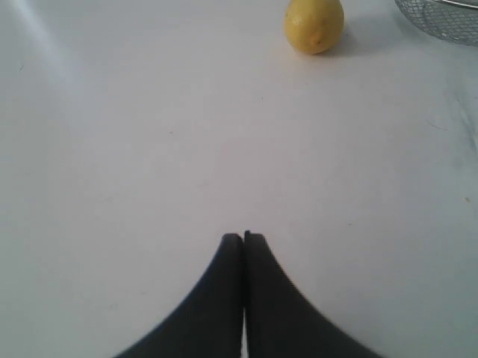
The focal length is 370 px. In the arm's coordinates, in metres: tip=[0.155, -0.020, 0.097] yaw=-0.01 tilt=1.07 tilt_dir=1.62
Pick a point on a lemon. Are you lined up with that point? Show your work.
Lemon: at (312, 22)
Where the gripper would land if lowered straight down: (261, 346)
Error right in the picture ≈ 0.056 m
Error up in the picture ≈ 0.248 m
Picture right, in the arm's axes = (cos(yaw), sin(yaw)) = (cos(-0.01), sin(-0.01)) = (1.000, -0.010)
Picture up, in the arm's axes = (-sin(yaw), cos(yaw)) = (0.010, 1.000)
Move = error right · picture right + error up · picture up = 0.056 · (1.000, -0.010) + 0.248 · (0.010, 1.000) = (0.058, 0.247) m
Target = tip + move = (0.155, -0.020) + (0.058, 0.247) = (0.213, 0.227) m
Distance to move = √(0.058² + 0.247²) = 0.254 m
Lined up (within 0.02 m)? 0.254 ≥ 0.02, so no
